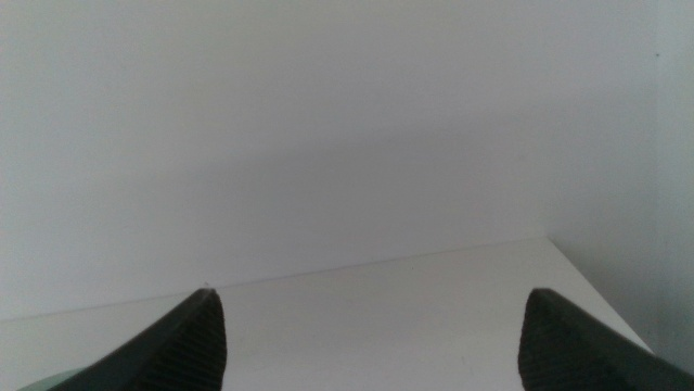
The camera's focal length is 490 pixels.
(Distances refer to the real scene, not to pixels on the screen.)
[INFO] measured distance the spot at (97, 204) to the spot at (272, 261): 243 millimeters
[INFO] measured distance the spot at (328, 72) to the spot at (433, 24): 135 millimeters
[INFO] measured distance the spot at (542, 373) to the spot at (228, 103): 556 millimeters
